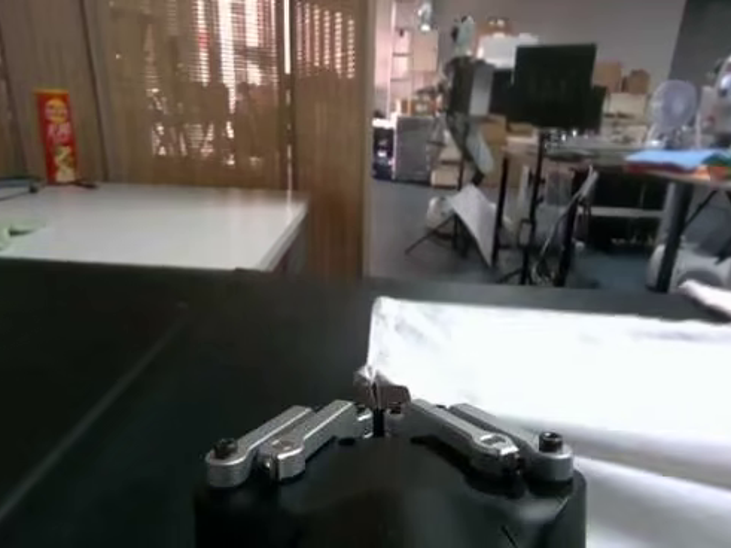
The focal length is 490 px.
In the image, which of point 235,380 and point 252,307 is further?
point 252,307

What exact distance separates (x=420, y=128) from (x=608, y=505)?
6.094 meters

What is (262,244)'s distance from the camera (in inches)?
28.53

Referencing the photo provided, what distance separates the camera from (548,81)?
6.803 ft

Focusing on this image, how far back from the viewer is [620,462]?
29.7 cm

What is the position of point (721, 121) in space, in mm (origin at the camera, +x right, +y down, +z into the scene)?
(1784, -764, 2477)

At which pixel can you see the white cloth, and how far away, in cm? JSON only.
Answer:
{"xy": [591, 387], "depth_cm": 37.4}

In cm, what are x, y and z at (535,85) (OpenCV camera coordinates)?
(72.6, -80.6, 210.8)

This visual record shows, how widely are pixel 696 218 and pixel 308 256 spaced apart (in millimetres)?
2943

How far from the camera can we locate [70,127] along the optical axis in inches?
43.10

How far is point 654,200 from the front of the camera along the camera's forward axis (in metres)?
3.772

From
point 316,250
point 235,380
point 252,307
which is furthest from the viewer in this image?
point 316,250

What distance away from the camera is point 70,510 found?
245 mm

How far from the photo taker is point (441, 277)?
2.974 metres

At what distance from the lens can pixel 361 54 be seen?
0.925 metres

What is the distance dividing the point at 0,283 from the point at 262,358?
347 millimetres

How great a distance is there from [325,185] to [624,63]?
270.10 inches

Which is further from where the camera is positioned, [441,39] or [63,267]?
[441,39]
